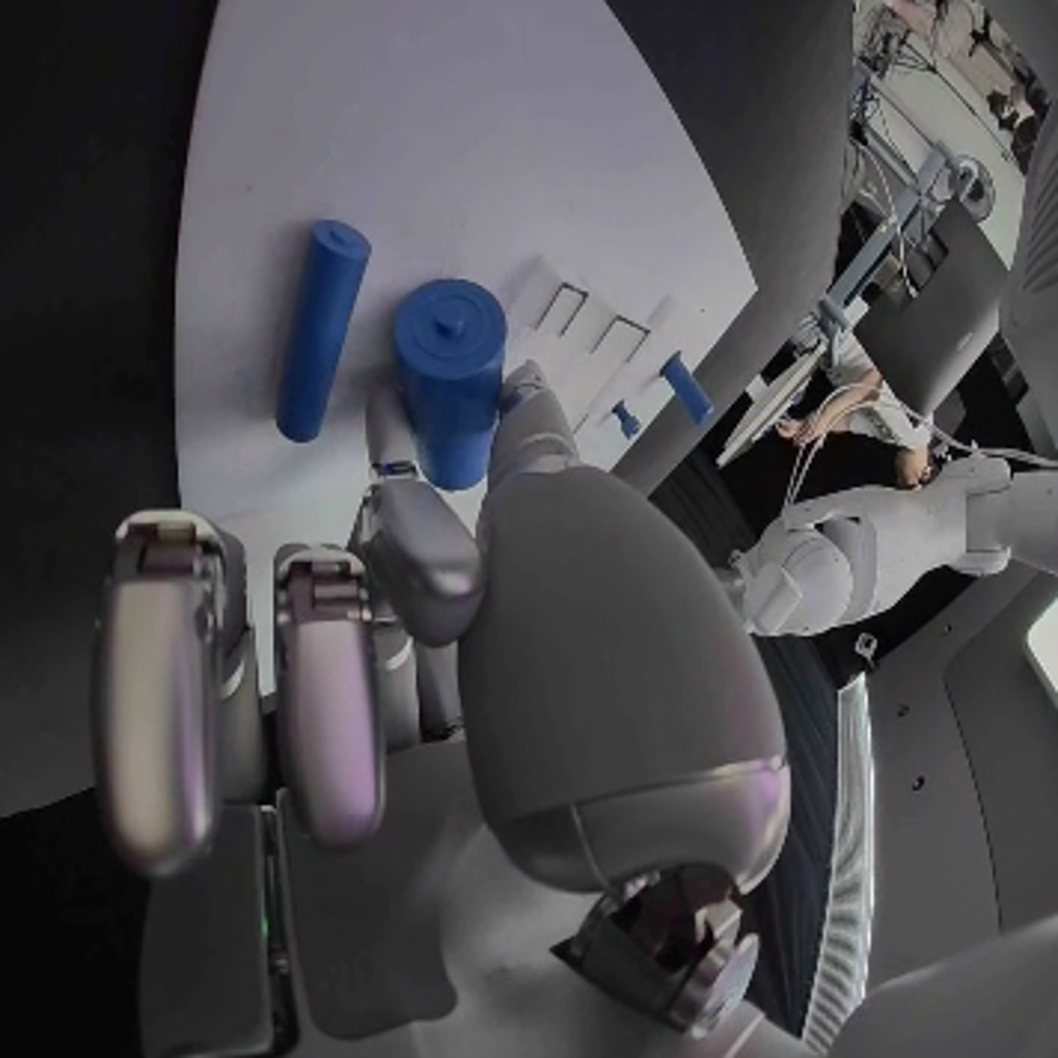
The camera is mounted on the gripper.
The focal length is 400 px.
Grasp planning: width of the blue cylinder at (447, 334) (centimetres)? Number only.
2.8

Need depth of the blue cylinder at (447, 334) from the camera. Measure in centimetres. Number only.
10.7

